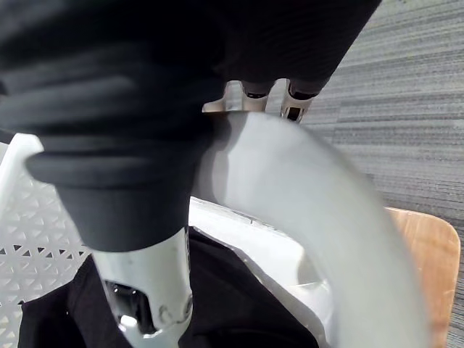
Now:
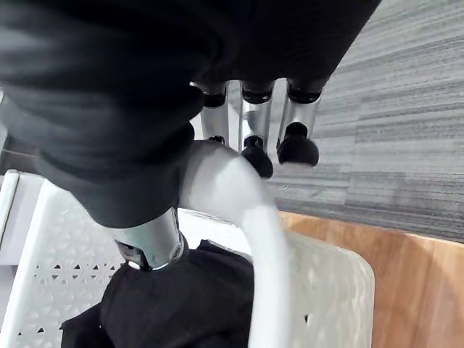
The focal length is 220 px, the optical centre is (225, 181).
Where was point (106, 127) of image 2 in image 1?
on the gripper
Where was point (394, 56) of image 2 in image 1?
[374, 65]
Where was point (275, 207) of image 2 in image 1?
moved
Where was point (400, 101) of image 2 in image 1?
[375, 108]
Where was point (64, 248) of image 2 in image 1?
[30, 215]
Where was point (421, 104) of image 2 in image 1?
[393, 113]
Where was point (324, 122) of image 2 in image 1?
[305, 122]
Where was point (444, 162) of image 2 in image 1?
[409, 167]
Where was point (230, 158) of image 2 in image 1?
moved
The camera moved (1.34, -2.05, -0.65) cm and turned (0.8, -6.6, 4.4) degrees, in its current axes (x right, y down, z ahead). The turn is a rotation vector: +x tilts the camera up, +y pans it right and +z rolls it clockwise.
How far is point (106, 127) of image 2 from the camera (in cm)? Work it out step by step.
Match in image 1: it moves with the camera, so can't triangulate
Depth by eye ~ 4.7 cm
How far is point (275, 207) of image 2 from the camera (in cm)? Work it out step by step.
Match in image 1: it moved, so can't triangulate
Depth by eye ~ 7.8 cm
